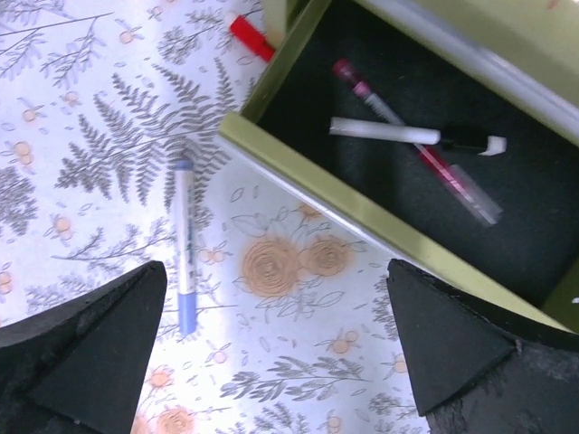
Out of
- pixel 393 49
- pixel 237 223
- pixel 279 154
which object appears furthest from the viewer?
pixel 237 223

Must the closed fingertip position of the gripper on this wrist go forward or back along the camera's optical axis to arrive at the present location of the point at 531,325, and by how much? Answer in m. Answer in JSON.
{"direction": "back", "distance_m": 0.062}

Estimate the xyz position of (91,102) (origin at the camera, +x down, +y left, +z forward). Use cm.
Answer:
(-8.0, 13.9, 27.0)

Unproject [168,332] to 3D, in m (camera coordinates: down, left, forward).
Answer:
(0.085, 0.090, 0.286)

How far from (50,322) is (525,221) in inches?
10.80

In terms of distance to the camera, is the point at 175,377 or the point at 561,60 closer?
the point at 561,60

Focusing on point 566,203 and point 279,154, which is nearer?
point 279,154

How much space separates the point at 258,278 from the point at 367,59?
0.541 feet

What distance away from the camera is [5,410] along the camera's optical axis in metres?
0.062

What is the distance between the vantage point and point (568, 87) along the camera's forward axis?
0.386ft

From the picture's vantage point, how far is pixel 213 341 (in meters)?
0.287

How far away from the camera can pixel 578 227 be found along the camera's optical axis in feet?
0.858

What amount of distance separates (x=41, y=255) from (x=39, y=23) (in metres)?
0.163

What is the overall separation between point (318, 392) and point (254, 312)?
0.257ft

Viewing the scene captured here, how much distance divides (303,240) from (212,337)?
9.9cm

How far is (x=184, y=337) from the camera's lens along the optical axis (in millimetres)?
286

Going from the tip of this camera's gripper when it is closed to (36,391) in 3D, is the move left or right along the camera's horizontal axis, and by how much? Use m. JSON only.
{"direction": "left", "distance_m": 0.041}

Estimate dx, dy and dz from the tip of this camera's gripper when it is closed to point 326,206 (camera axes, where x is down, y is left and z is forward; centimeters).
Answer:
(-2.5, -2.4, 5.7)

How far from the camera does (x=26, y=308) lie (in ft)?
0.927

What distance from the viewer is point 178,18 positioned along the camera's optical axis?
0.265 metres

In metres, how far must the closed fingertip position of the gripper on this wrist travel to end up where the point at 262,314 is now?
0.146

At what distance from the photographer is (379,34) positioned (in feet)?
0.812

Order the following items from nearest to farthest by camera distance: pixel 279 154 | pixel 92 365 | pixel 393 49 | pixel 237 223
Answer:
1. pixel 92 365
2. pixel 279 154
3. pixel 393 49
4. pixel 237 223

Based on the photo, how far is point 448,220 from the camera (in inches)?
10.30

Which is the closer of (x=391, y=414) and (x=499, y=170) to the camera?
(x=499, y=170)

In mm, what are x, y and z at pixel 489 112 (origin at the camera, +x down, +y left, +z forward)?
(-67, -128, 254)

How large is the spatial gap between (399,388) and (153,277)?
0.230 meters
